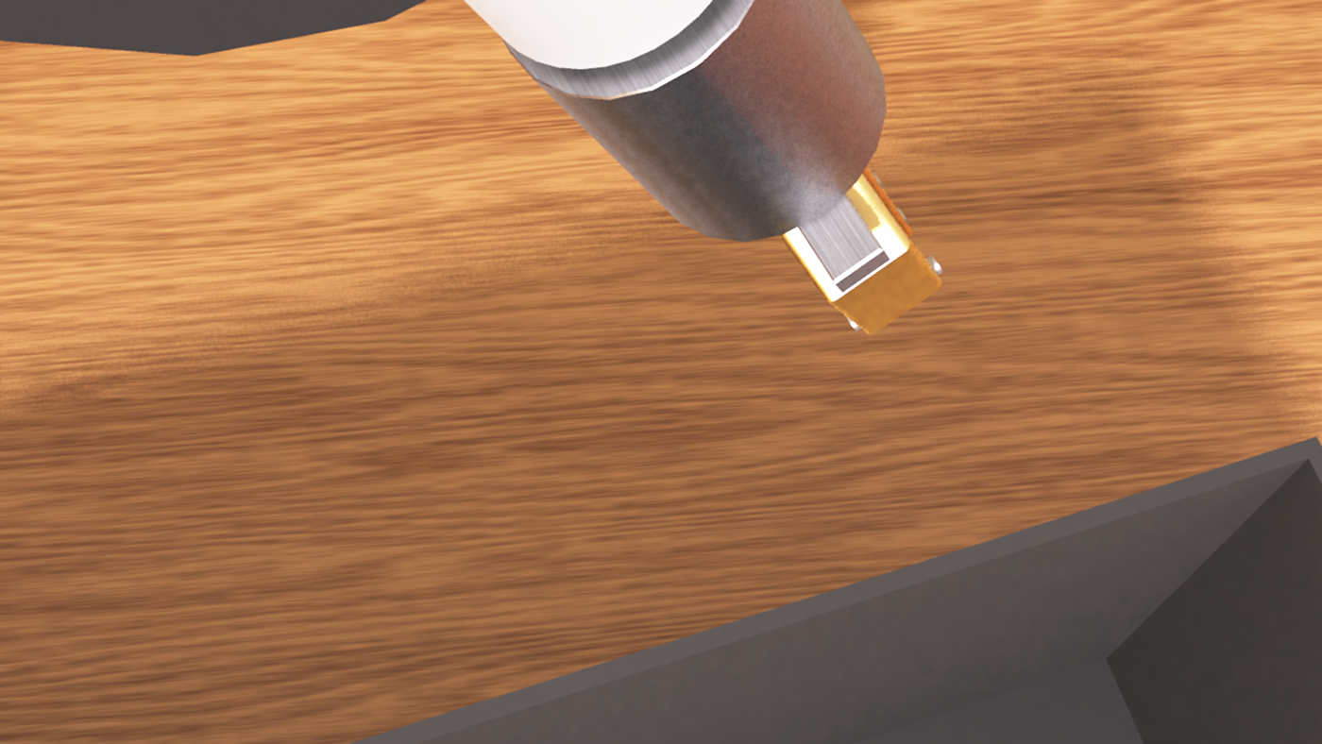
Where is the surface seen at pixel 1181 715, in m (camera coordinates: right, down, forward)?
(0.146, 0.096, 0.505)

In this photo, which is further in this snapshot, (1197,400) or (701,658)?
(1197,400)

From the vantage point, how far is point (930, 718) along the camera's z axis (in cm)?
53.9

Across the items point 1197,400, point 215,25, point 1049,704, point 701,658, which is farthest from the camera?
point 1197,400

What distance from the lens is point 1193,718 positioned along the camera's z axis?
1.633 feet

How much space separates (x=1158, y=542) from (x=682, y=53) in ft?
0.646

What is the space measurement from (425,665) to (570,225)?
0.157m

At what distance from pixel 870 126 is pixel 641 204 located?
0.904 ft

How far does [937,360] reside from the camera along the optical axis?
591 millimetres

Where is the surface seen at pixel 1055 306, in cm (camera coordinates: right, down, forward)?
(13.1, -2.2, 60.1)

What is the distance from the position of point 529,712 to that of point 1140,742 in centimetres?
24.3

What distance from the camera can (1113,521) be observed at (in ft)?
1.278

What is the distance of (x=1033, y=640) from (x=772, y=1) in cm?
24.5

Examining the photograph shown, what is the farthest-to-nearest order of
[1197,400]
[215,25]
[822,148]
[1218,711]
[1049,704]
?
1. [1197,400]
2. [1049,704]
3. [1218,711]
4. [822,148]
5. [215,25]

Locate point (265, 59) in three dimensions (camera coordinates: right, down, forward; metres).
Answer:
(-0.138, -0.109, 0.628)

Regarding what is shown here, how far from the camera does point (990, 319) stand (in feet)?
1.962

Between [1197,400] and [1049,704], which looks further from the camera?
[1197,400]

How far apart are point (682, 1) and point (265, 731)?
0.321 meters

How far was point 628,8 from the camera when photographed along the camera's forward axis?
0.279 metres

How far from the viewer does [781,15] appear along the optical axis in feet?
0.975

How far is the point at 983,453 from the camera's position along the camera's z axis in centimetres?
57.8

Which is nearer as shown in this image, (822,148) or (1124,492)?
(822,148)

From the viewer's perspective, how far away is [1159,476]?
1.895 feet
